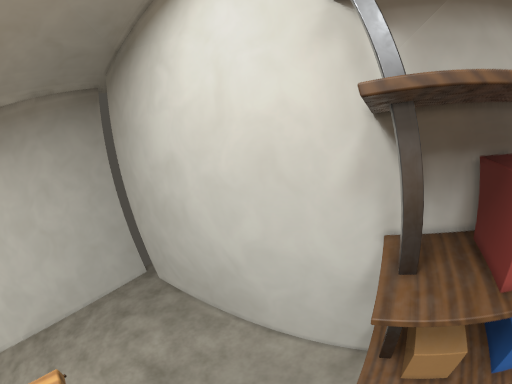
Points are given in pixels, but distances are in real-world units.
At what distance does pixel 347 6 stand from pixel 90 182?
3.044 metres

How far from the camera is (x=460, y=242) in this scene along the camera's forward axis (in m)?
0.449

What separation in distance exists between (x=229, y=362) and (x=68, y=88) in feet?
11.490

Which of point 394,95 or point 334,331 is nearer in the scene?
point 394,95

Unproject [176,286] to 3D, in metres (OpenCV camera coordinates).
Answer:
(-0.940, 1.117, 2.122)

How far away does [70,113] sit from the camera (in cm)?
179.1

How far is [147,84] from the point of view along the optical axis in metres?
1.319

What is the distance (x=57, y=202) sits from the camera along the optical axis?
5.535ft

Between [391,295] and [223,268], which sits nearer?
[391,295]

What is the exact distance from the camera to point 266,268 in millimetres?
1144

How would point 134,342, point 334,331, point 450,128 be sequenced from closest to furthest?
point 450,128
point 334,331
point 134,342

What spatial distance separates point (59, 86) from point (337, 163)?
316.4 centimetres

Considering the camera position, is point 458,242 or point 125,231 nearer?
point 458,242

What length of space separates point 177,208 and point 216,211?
45.4 cm

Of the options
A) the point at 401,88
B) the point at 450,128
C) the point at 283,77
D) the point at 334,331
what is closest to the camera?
the point at 401,88

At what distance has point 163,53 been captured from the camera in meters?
1.120

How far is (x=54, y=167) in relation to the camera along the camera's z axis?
1.660 meters

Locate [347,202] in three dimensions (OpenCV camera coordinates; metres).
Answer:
(0.368, 0.042, 0.768)

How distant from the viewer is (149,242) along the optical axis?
7.094 ft

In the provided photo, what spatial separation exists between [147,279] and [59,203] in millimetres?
1582

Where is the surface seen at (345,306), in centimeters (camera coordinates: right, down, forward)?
(47.8, 61.2, 90.4)

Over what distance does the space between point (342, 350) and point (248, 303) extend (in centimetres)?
76.6

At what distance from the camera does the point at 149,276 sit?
8.138 ft
